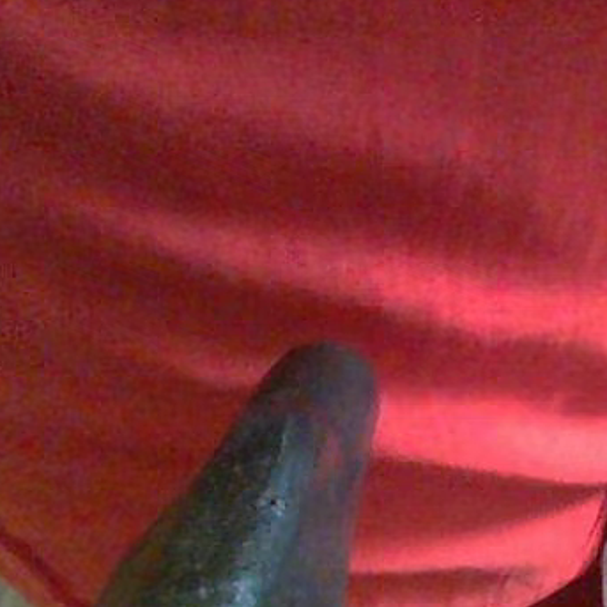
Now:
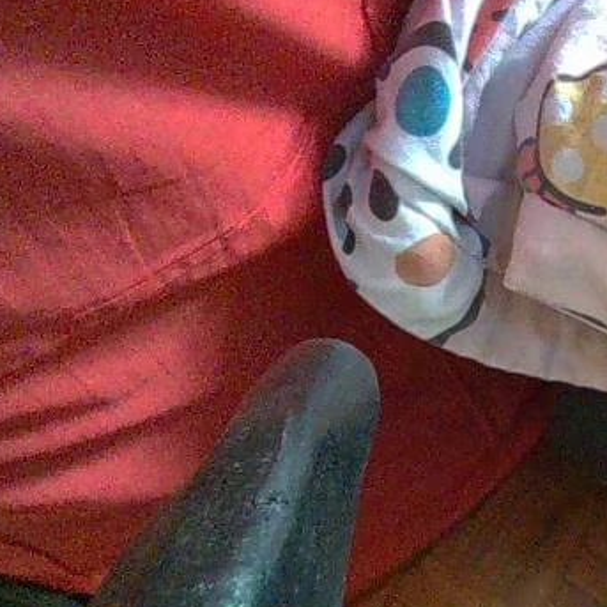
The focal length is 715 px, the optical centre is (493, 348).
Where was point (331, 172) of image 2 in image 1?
out of view
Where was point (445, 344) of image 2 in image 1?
out of view
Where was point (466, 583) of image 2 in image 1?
out of view
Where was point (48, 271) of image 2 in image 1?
out of view
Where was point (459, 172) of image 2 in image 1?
out of view
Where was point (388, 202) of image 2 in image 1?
out of view
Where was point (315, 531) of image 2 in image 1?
on the gripper
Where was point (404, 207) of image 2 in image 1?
out of view
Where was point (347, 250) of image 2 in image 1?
out of view
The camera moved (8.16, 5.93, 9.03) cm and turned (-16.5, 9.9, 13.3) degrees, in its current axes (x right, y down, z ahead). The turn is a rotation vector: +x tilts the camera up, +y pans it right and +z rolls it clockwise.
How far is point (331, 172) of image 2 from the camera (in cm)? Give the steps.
In image 1: out of view, so can't triangulate
Depth ≈ 33.2 cm
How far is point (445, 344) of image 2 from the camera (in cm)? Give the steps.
In image 1: out of view, so can't triangulate
Depth ≈ 36.8 cm
